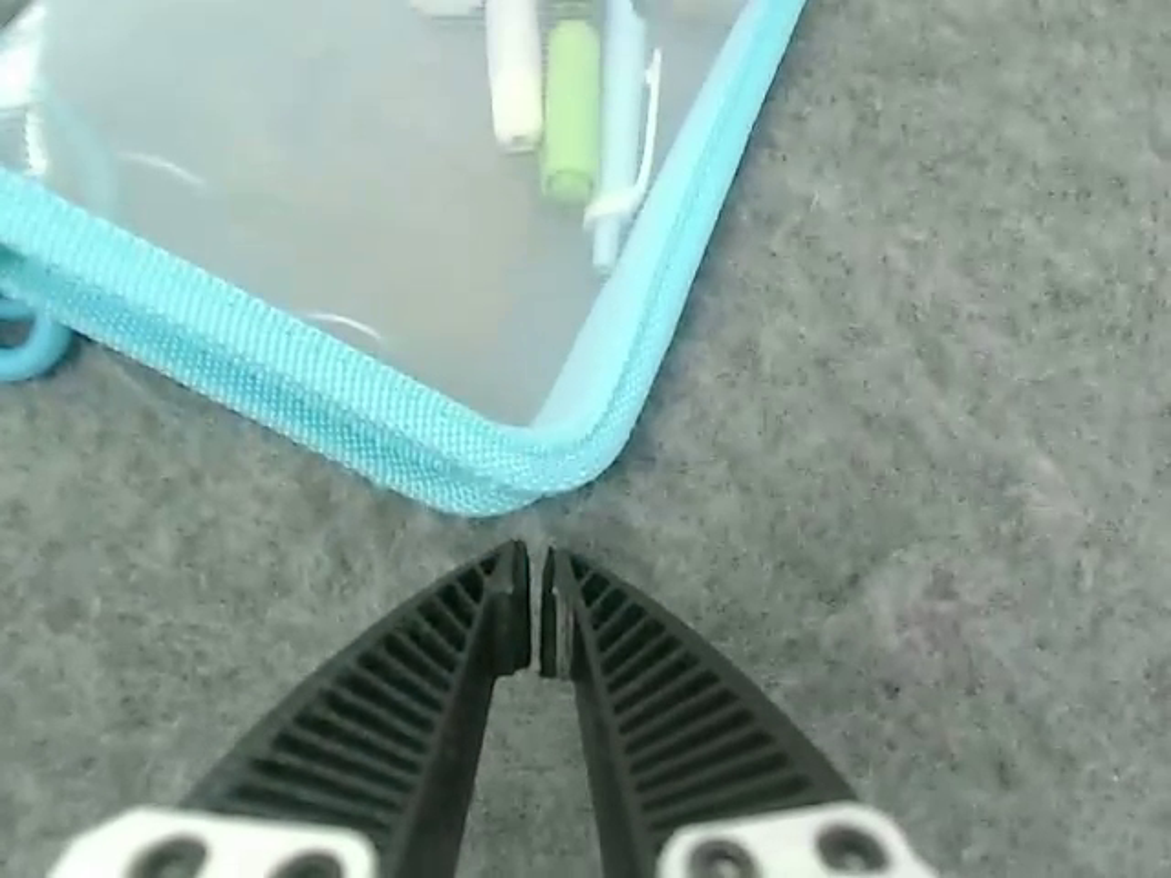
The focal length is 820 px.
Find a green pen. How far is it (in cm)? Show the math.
Position in the image: (571, 105)
Endpoints: (544, 111), (599, 111)
Size in the image = 599 - 544 = 55 px
Real size ~ 1.3 cm
Depth = focal length * real size / size in the image = 820 * 1.3 / 55 = 19.4 cm
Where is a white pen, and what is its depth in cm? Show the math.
Position in the image: (513, 72)
Endpoints: (489, 76), (542, 76)
Size in the image = 542 - 489 = 53 px
Real size ~ 1.2 cm
Depth = focal length * real size / size in the image = 820 * 1.2 / 53 = 18.6 cm
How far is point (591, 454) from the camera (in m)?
0.152
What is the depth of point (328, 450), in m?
0.147
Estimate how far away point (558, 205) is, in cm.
18.3
